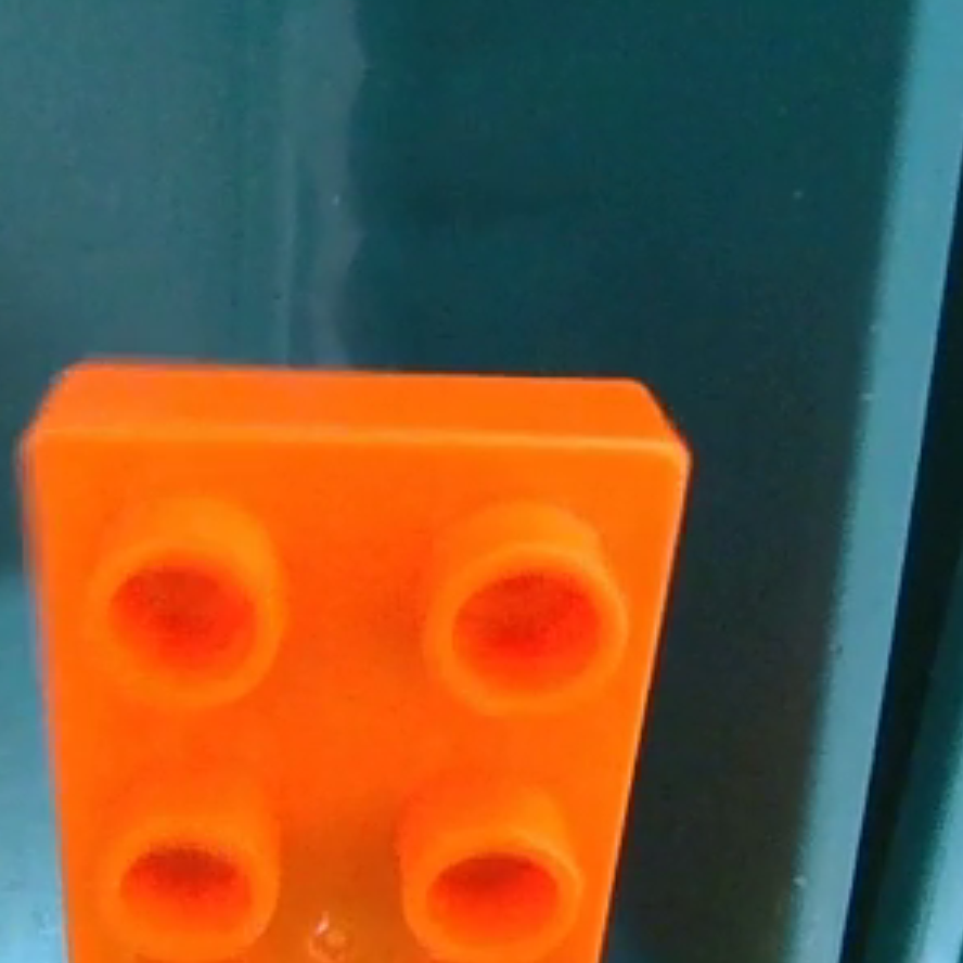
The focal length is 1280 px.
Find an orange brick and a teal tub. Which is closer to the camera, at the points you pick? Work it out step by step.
Orange brick: at (356, 814), depth ≈ 7.3 cm
Teal tub: at (649, 131), depth ≈ 9.8 cm
Comparison: 7.3 < 9.8
Closer: orange brick
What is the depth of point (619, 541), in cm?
6.6
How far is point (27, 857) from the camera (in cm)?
13.4
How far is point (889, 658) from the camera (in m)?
0.09
